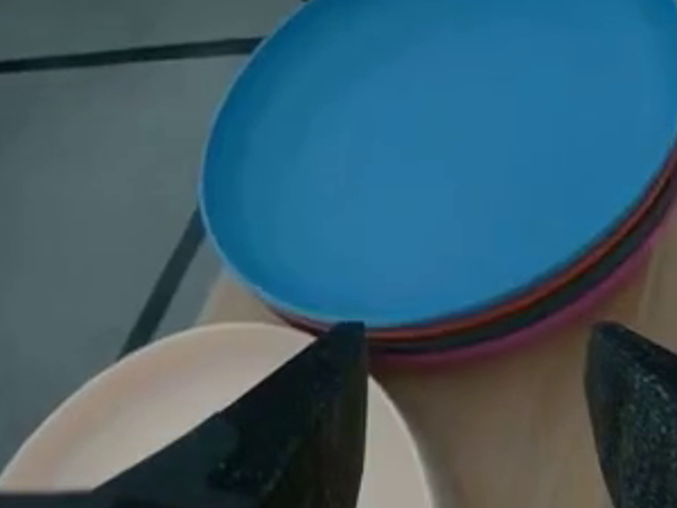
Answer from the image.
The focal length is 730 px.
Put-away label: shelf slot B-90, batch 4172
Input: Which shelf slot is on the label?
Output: The label gives shelf slot B-90.
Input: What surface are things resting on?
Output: A light wood-coloured surface
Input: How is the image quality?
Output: The image is rather dim and a little soft.
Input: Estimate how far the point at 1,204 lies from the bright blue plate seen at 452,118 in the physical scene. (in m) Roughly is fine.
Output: 2.19 m
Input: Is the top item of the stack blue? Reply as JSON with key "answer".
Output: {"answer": "yes"}
